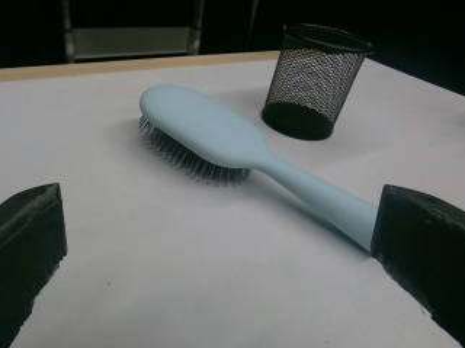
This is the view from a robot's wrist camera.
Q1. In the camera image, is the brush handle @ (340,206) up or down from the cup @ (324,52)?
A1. down

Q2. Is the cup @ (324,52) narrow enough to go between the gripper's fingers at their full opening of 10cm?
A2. yes

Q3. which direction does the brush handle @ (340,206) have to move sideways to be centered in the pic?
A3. left

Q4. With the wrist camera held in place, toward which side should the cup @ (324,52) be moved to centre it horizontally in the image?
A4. left

